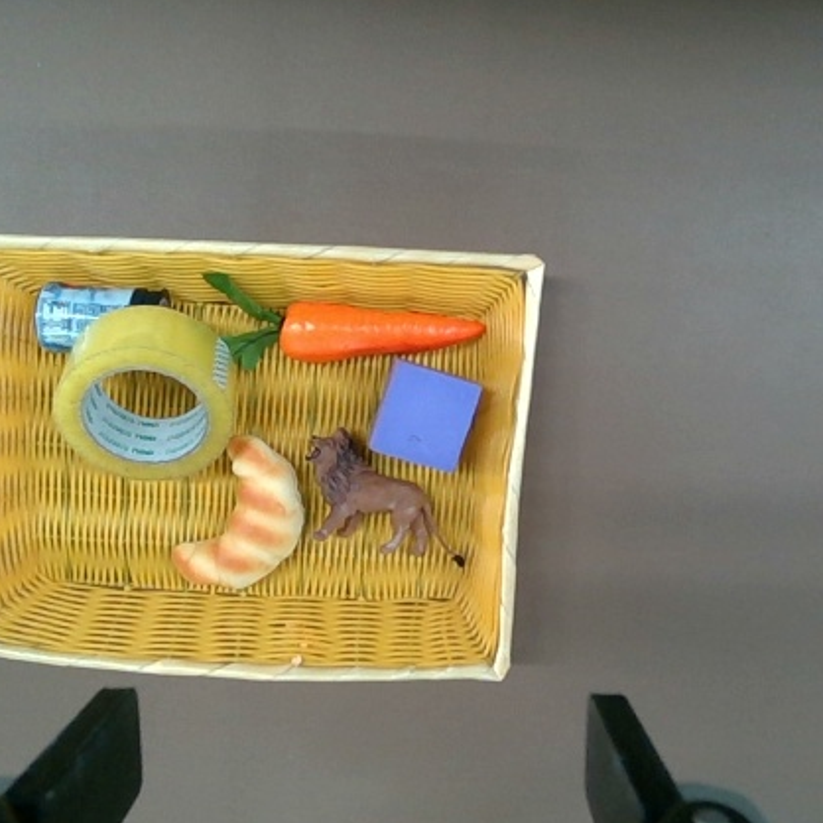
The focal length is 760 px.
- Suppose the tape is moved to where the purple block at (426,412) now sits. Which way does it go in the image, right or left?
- right
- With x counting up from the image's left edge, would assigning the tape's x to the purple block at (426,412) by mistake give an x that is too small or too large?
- too small
